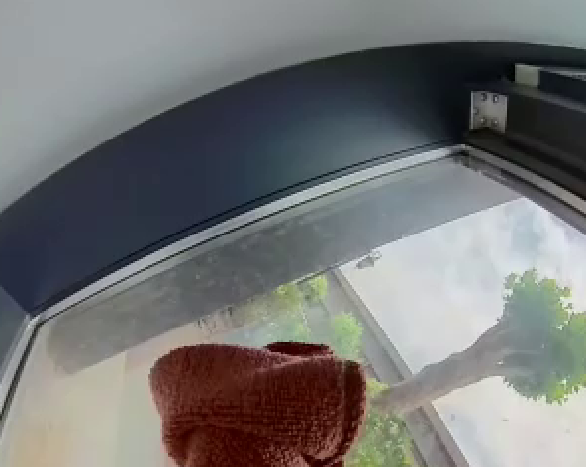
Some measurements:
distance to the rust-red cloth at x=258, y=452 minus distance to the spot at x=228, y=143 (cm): -23.3
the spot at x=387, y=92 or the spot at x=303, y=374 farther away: spot at x=387, y=92
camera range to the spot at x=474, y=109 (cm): 33.3
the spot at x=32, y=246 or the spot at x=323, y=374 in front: spot at x=323, y=374
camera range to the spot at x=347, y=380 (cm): 8.1
